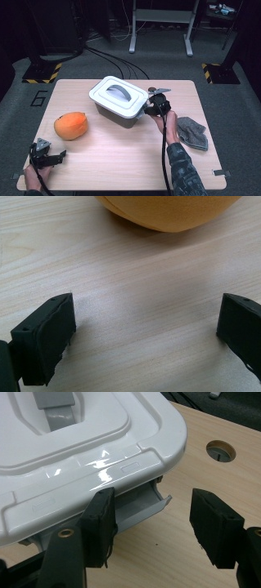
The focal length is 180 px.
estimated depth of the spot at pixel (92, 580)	20 centimeters
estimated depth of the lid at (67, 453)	10 centimeters
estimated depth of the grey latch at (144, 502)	12 centimeters
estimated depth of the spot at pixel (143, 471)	10 centimeters
